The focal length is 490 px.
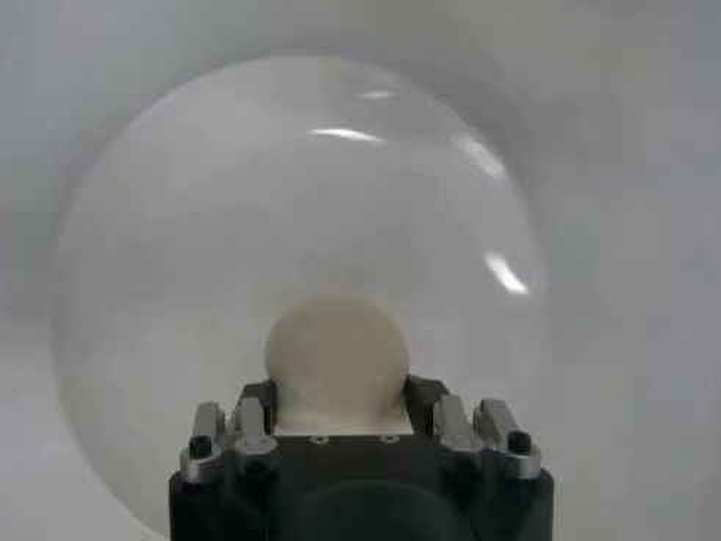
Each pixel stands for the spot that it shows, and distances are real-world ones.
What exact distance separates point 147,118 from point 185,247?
0.08 m

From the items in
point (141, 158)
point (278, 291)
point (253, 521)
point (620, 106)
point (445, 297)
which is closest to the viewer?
point (253, 521)

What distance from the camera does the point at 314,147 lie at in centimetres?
30.1

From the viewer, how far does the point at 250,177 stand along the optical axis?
0.29m

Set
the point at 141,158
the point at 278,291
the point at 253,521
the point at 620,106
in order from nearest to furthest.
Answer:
the point at 253,521, the point at 141,158, the point at 278,291, the point at 620,106

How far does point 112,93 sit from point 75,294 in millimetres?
119

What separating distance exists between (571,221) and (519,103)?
0.308ft

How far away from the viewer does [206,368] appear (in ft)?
0.96

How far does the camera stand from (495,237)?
1.097 ft

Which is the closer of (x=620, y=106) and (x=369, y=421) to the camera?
(x=369, y=421)

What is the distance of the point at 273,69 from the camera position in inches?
10.76

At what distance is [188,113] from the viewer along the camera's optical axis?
10.44 inches

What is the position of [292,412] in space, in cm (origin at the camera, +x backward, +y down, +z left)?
(-20.9, 6.2, 3.0)

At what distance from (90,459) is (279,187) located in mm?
195

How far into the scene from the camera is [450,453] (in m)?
0.15

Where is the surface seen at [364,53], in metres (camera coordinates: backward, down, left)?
(-0.317, -0.140, -0.002)

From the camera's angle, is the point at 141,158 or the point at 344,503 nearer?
the point at 344,503

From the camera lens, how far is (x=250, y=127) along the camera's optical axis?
11.13 inches

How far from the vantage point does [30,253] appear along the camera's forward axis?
265 mm

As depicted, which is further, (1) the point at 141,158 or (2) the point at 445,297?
(2) the point at 445,297

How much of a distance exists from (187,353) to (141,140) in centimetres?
12.7

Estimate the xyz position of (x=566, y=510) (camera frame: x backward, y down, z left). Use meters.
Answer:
(-0.382, 0.185, -0.158)

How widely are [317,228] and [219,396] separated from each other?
12.2 cm
